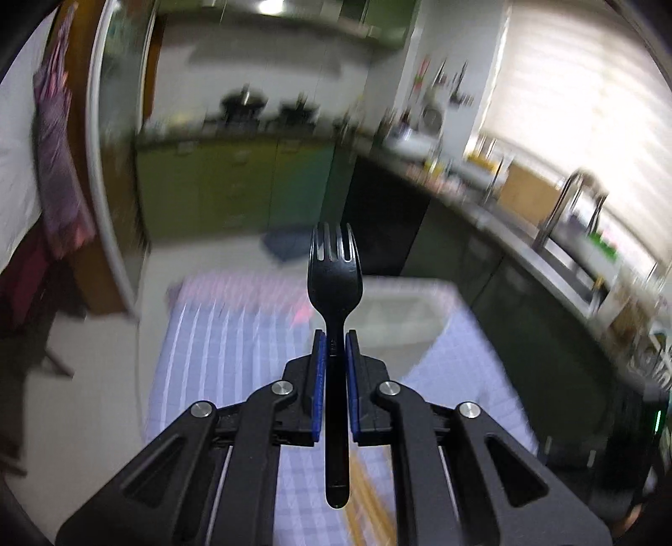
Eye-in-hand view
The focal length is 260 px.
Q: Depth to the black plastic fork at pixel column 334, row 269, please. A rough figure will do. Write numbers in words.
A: Thirteen centimetres
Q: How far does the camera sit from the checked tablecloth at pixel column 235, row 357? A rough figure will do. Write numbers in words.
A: Thirty-four centimetres
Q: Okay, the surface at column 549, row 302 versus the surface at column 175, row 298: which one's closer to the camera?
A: The surface at column 175, row 298
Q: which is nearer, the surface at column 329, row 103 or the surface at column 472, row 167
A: The surface at column 472, row 167
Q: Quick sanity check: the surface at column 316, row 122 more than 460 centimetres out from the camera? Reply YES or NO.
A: NO
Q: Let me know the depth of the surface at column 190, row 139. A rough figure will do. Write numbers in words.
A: One hundred fifteen centimetres
